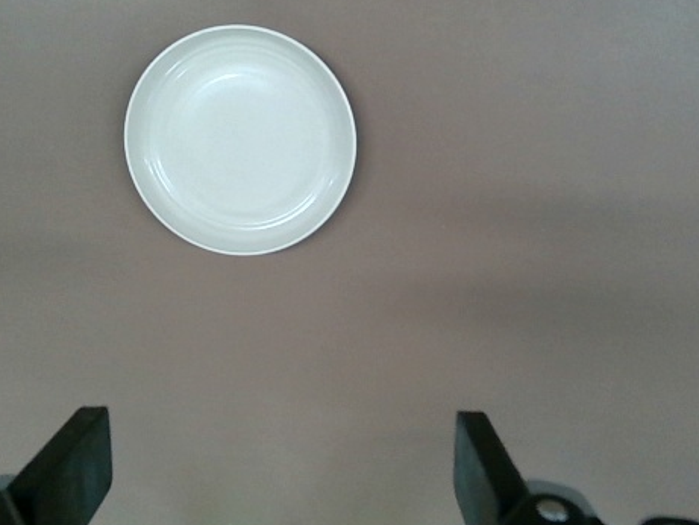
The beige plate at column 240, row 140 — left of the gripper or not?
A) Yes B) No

A

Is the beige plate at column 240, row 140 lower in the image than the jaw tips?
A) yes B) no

B

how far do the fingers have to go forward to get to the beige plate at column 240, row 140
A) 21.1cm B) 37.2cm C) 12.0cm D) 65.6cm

B

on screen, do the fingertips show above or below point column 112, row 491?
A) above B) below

A

